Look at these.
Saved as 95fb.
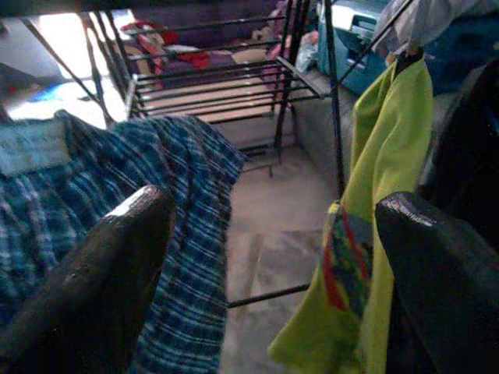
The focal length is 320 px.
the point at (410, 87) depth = 0.266 metres
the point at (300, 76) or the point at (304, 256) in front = the point at (300, 76)
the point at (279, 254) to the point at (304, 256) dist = 0.080 metres
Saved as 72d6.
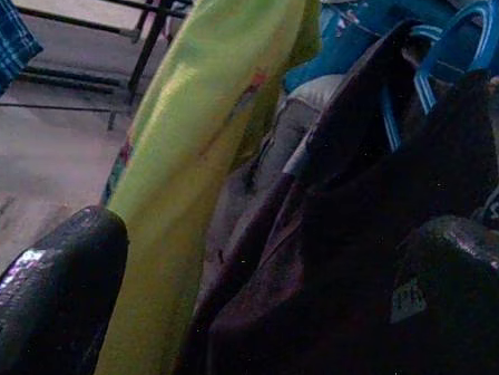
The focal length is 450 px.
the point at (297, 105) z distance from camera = 0.789 metres
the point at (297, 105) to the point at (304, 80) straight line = 0.066 metres
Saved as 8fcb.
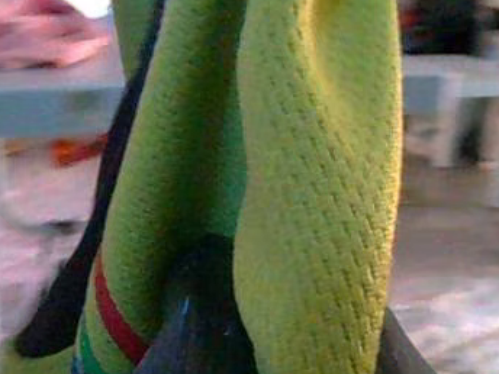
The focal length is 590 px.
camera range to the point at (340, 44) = 0.069 metres
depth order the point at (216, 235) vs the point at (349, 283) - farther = the point at (216, 235)
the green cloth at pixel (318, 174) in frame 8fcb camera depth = 0.061 metres
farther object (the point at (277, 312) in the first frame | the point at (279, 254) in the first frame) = the point at (279, 254) in the first frame
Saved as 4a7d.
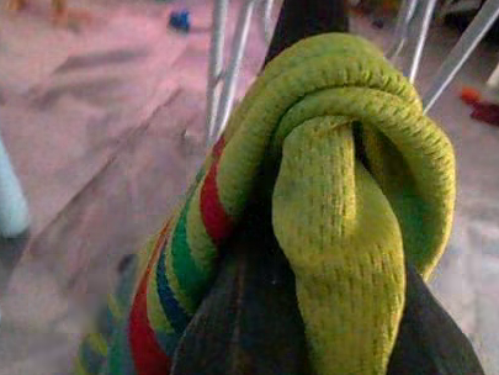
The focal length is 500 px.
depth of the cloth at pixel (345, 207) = 0.060 metres
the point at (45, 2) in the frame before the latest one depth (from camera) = 0.573 metres
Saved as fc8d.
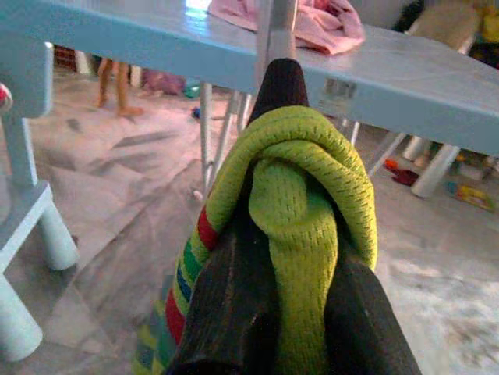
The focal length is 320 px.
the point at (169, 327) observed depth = 0.088 metres
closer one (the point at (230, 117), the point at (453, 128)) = the point at (453, 128)
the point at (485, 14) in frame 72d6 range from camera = 0.268 metres
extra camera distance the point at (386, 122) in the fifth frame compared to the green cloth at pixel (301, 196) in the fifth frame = 0.252 metres
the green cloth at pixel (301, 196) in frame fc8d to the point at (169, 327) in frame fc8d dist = 0.056 metres
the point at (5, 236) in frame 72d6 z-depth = 0.891 metres
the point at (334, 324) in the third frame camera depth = 0.058 metres
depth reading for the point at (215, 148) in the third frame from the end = 0.088 metres
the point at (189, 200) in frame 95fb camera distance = 0.301 metres
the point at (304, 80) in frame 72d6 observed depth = 0.827 metres
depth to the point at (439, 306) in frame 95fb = 0.071 metres
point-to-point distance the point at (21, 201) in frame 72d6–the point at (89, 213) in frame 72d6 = 1.000 metres
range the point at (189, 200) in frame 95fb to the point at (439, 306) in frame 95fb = 0.251 metres
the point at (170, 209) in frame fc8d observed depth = 1.141 metres
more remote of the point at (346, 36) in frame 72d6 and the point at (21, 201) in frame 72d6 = the point at (21, 201) in frame 72d6
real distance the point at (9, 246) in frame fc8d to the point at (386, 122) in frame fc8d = 0.681 metres
